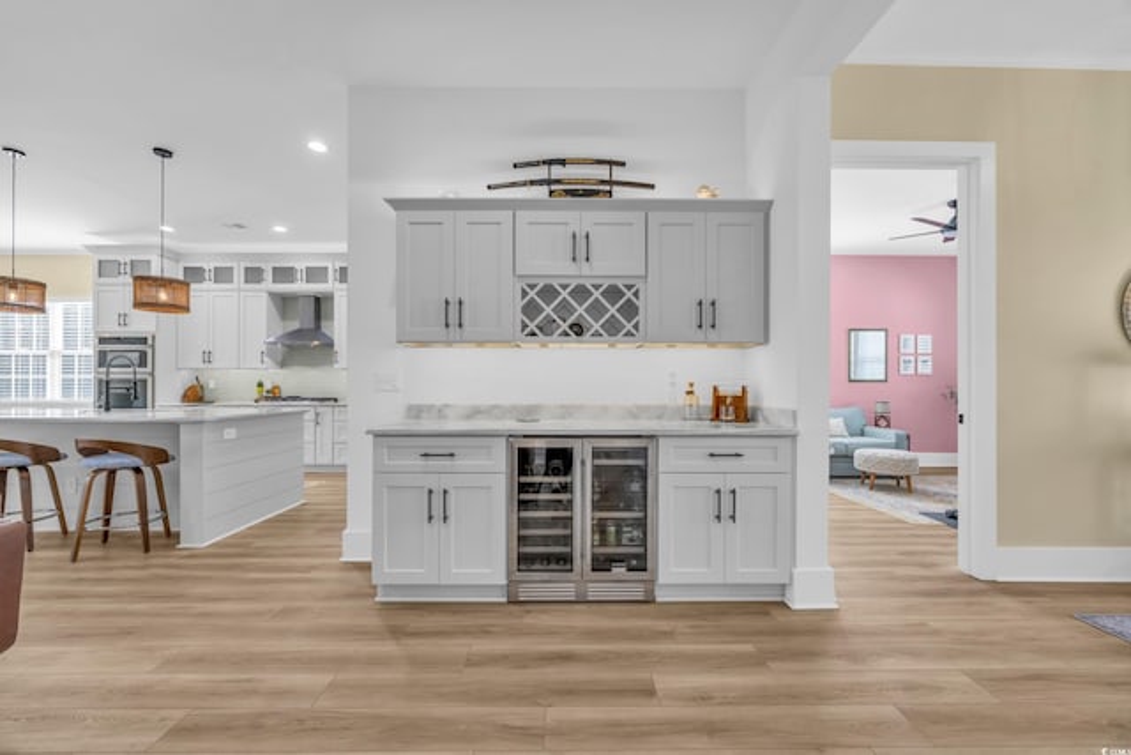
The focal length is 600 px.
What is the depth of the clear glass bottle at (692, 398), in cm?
382.2
